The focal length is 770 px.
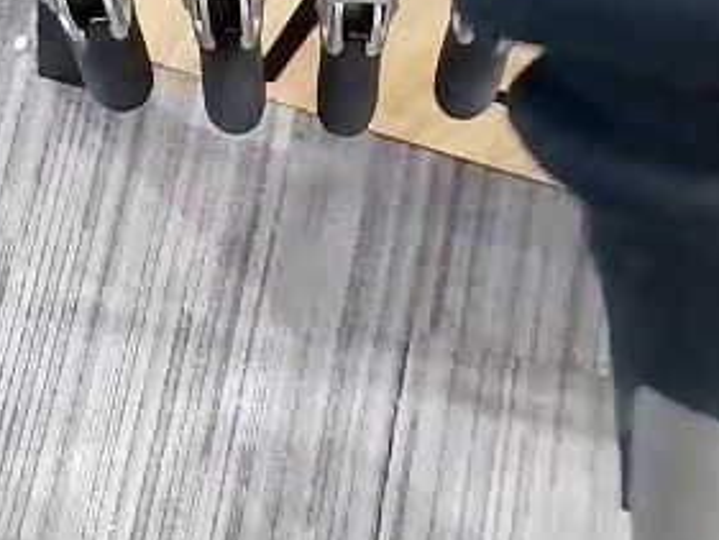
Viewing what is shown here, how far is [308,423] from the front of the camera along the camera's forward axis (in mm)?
635

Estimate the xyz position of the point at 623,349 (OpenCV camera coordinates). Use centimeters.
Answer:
(2.9, 0.9, 8.7)

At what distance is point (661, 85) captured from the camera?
0.07 meters

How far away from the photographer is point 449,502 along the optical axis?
2.142 feet

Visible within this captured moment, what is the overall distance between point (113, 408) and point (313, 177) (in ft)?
0.84

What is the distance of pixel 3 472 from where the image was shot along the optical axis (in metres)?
0.57

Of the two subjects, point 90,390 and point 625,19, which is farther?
point 90,390

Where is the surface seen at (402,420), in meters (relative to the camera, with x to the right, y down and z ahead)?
(0.036, 0.129, 0.657)

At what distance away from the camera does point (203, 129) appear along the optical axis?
660 millimetres

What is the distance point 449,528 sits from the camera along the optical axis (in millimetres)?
649

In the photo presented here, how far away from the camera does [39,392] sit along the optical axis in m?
0.59

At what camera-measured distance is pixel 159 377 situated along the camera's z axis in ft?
2.01

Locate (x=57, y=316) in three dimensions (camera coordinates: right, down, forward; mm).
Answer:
(-241, 37, 600)

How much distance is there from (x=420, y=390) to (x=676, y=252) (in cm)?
60.2

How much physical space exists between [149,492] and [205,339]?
130 mm

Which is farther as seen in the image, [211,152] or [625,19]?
[211,152]

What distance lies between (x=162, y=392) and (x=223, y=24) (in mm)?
477

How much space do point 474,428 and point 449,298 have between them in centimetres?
11.5

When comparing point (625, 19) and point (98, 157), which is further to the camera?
point (98, 157)

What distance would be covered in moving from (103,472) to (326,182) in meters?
0.30

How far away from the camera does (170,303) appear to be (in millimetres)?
624
